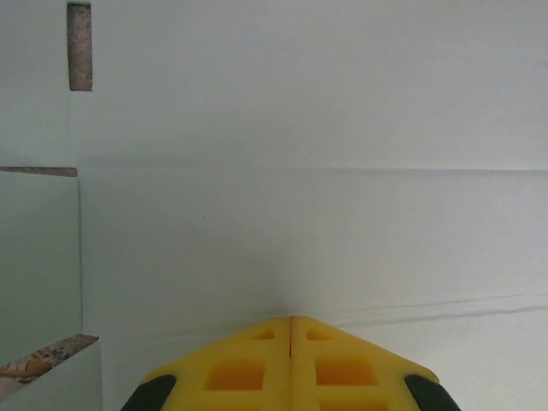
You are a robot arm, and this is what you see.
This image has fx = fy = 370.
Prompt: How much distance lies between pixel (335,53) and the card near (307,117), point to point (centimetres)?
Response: 1.9 centimeters

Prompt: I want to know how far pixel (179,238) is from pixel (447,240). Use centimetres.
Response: 7.3 centimeters

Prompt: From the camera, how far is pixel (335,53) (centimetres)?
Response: 9.5 centimeters

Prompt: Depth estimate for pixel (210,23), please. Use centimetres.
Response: 8.9 centimeters

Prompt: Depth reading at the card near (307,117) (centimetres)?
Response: 9.4 centimeters

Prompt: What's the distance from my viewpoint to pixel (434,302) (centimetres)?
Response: 10.2 centimeters

